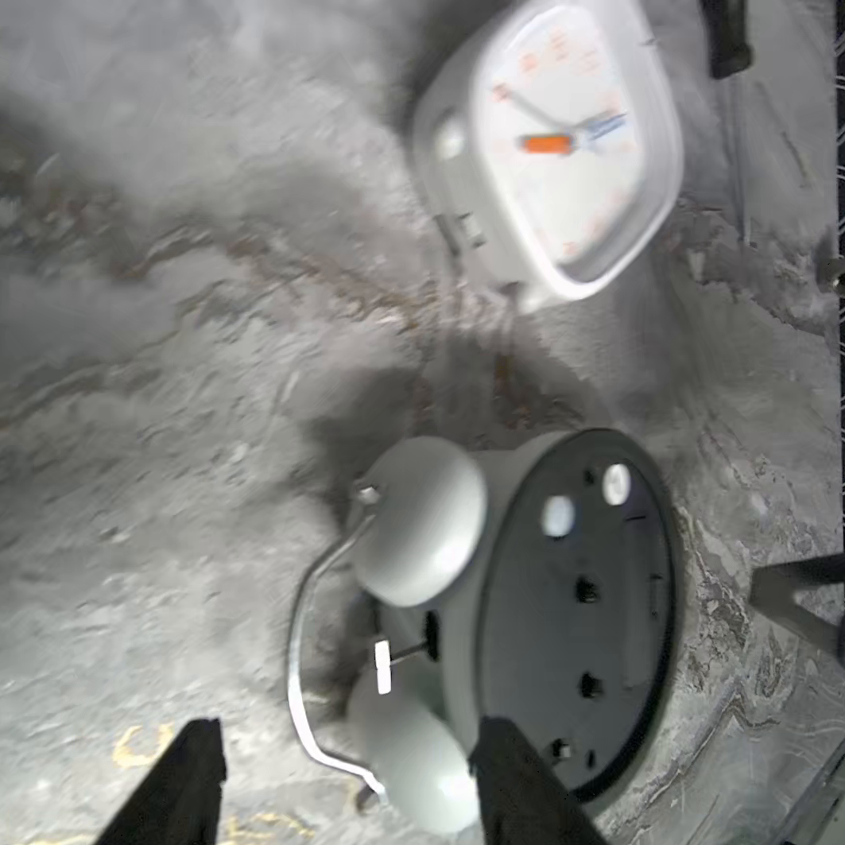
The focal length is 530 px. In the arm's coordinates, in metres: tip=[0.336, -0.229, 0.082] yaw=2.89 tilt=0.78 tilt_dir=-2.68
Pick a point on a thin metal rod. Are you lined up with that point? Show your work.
Thin metal rod: at (299, 627)
Spot straight below the gripper: (205, 643)
Offset right in the picture ≈ 0.030 m
Offset up in the picture ≈ -0.001 m
Picture right, in the arm's axes = (cos(yaw), sin(yaw)) = (cos(2.89), sin(2.89)) = (-0.969, 0.249)
Picture up, in the arm's axes = (-sin(yaw), cos(yaw)) = (-0.249, -0.969)
Move = offset right × picture right + offset up × picture up = 0.030 × (-0.969, 0.249) + (-0.001) × (-0.249, -0.969) = (-0.029, 0.008) m
New position = tip + move = (0.336, -0.229) + (-0.029, 0.008) = (0.307, -0.221) m
Length of the move = √((-0.029)² + 0.008²) = 0.030 m
Lined up (within 0.02 m)? 0.030 ≥ 0.02, so no
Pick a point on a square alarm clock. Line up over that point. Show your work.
Square alarm clock: at (548, 144)
Spot straight below the gripper: (205, 643)
Offset right in the picture ≈ 0.108 m
Offset up in the picture ≈ 0.151 m
Picture right, in the arm's axes = (cos(yaw), sin(yaw)) = (cos(2.89), sin(2.89)) = (-0.969, 0.249)
Picture up, in the arm's axes = (-sin(yaw), cos(yaw)) = (-0.249, -0.969)
Move = offset right × picture right + offset up × picture up = 0.108 × (-0.969, 0.249) + 0.151 × (-0.249, -0.969) = (-0.142, -0.119) m
New position = tip + move = (0.336, -0.229) + (-0.142, -0.119) = (0.194, -0.348) m
Length of the move = √((-0.142)² + (-0.119)²) = 0.185 m
Already lined up (within 0.02 m)? 0.185 ≥ 0.02, so no
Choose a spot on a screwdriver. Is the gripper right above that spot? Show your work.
Screwdriver: at (723, 57)
Spot straight below the gripper: (205, 643)
Offset right in the picture ≈ 0.328 m
Offset up in the picture ≈ 0.283 m
Picture right, in the arm's axes = (cos(yaw), sin(yaw)) = (cos(2.89), sin(2.89)) = (-0.969, 0.249)
Picture up, in the arm's axes = (-sin(yaw), cos(yaw)) = (-0.249, -0.969)
Move = offset right × picture right + offset up × picture up = 0.328 × (-0.969, 0.249) + 0.283 × (-0.249, -0.969) = (-0.388, -0.193) m
New position = tip + move = (0.336, -0.229) + (-0.388, -0.193) = (-0.052, -0.422) m
Length of the move = √((-0.388)² + (-0.193)²) = 0.433 m
Lined up (within 0.02 m)? 0.433 ≥ 0.02, so no
